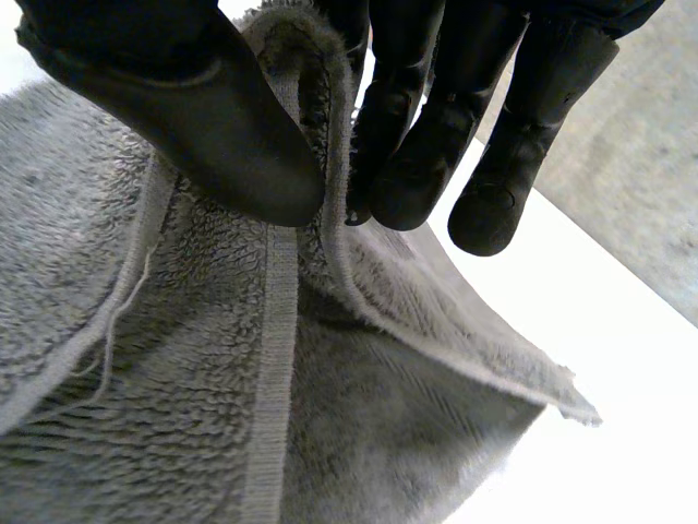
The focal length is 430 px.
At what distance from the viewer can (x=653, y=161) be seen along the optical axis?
61.3 cm

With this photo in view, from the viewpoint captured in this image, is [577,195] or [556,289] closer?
[556,289]

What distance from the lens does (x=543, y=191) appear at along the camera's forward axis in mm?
727

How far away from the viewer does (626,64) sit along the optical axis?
24.81 inches

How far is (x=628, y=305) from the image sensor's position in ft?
1.818

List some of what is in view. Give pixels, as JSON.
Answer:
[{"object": "towel", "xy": [219, 382]}]

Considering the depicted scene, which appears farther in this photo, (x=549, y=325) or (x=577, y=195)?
(x=577, y=195)

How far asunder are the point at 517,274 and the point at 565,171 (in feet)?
0.942

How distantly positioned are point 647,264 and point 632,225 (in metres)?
0.062

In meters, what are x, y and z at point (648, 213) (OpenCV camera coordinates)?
(0.444, -0.066, 0.623)

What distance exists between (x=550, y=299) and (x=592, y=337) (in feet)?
0.199

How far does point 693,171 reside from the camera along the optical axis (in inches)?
22.95

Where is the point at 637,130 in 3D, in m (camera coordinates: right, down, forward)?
(0.430, -0.188, 0.625)

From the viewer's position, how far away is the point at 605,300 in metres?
0.543

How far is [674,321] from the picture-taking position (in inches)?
22.38

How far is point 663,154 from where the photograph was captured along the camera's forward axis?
1.984ft

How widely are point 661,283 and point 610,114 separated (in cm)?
26.4
